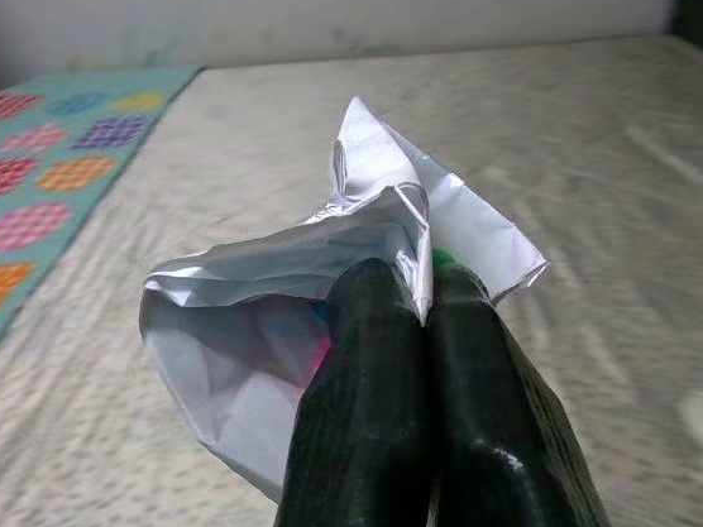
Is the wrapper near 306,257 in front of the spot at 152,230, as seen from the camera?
Yes

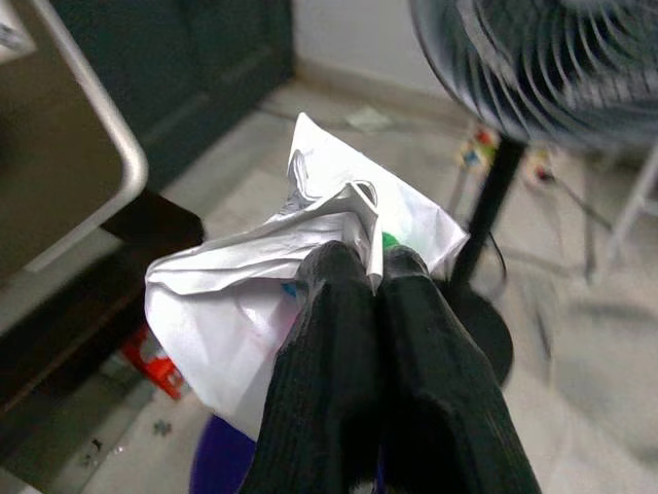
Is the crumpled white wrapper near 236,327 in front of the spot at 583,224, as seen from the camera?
Yes

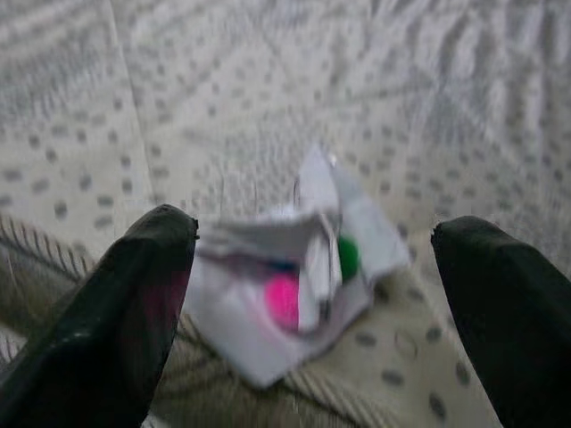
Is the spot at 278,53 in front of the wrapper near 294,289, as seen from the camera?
No

